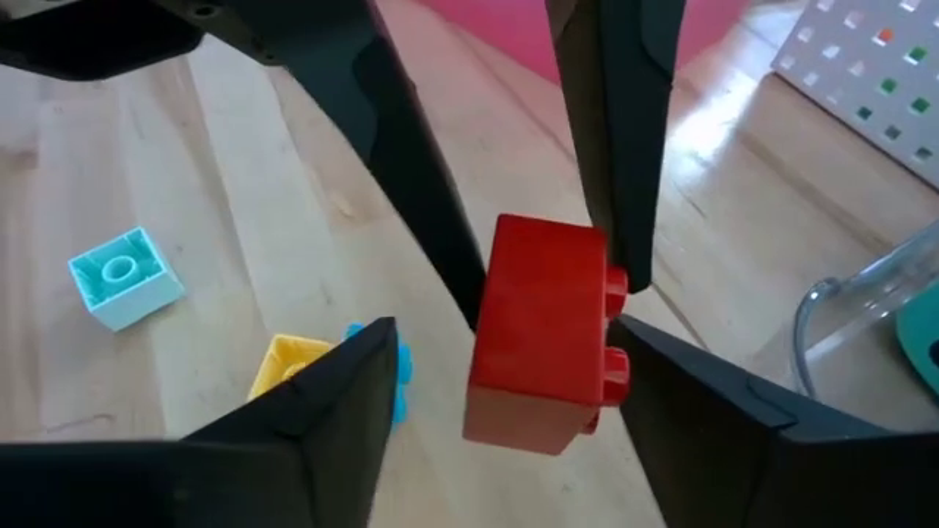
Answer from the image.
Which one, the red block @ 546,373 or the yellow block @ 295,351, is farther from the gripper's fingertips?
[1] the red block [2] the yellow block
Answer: [2]
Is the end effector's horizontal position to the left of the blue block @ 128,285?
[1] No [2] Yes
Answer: [1]
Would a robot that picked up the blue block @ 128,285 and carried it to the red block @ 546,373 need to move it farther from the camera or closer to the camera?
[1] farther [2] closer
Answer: [2]
